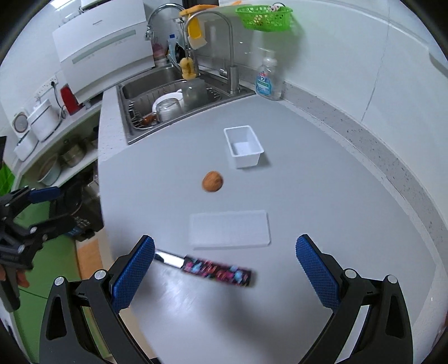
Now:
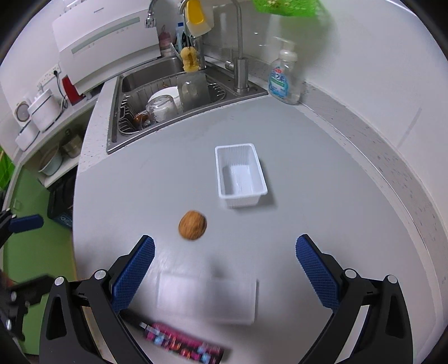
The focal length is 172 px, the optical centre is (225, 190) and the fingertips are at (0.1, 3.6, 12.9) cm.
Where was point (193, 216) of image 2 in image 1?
[213, 173]
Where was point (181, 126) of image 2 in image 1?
[190, 120]
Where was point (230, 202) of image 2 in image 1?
[239, 161]
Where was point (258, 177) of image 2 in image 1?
[256, 145]
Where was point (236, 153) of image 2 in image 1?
[239, 133]
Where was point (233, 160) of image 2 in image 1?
[236, 139]
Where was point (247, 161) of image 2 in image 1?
[247, 138]
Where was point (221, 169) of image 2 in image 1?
[230, 143]
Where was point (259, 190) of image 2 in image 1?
[258, 151]
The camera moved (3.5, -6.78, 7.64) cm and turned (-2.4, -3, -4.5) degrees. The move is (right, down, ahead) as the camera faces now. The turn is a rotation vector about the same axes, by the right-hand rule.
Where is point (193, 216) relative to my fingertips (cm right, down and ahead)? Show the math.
In image 1: (213, 173)
Lens distortion: small
Corrected for the turn = (213, 173) rotated by (2.4, 3, 4.5) degrees = (224, 165)
Disparity in y = 165 - 216 = -51 px
Pixels from centre = 165 - 190 = -25 px
Depth = (focal length * move down - pixels from centre * move ahead) / disparity = (172 * (-6.78) - (-25) * 7.64) / (-51) = (-1166.16 - (-191)) / (-51) = -975.16 / (-51) = 19.1 cm
Right of the camera ≈ -3.7 cm
Down from the camera ≈ 3.0 cm
Offset = (right, down, depth) - fingertips = (-3.7, 3.0, 19.1) - (0.1, 3.6, 12.9) = (-3.8, -0.6, 6.2) cm
Would closing now pinch that exact spot? no
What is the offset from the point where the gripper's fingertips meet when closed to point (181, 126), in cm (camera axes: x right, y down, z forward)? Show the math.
In image 1: (190, 120)
Lens distortion: small
Corrected for the turn = (190, 120) rotated by (2.4, 3, 4.5) degrees = (205, 110)
Disparity in x = 205 - 181 = 24 px
Pixels from centre = 205 - 225 = -20 px
Depth = (focal length * move right - pixels from centre * move ahead) / disparity = (172 * 3.5 - (-20) * 7.64) / 24 = (602 - (-152.8)) / 24 = 754.8 / 24 = 31.4 cm
Right of the camera ≈ -8.6 cm
Down from the camera ≈ -12.6 cm
Offset = (right, down, depth) - fingertips = (-8.6, -12.6, 31.4) - (0.1, 3.6, 12.9) = (-8.7, -16.2, 18.5) cm
Would closing now pinch that exact spot? no
